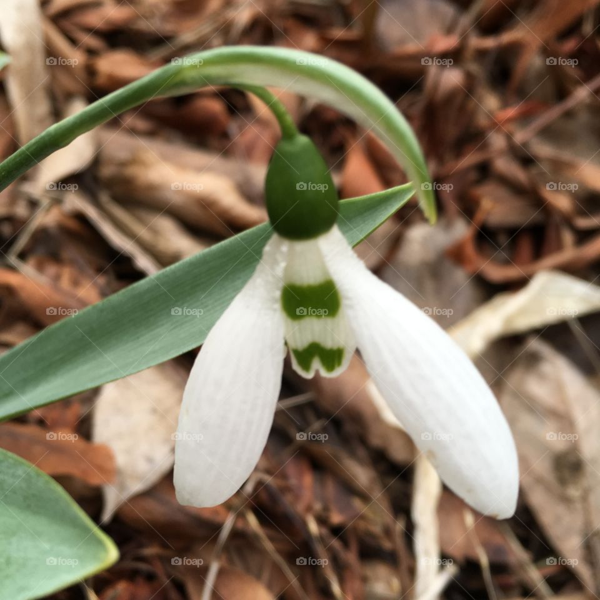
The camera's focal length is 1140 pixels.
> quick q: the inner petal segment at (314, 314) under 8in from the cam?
Yes
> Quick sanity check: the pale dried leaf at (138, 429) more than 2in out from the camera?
Yes
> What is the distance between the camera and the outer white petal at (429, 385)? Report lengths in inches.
3.2in
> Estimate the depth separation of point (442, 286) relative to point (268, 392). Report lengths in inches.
3.1in
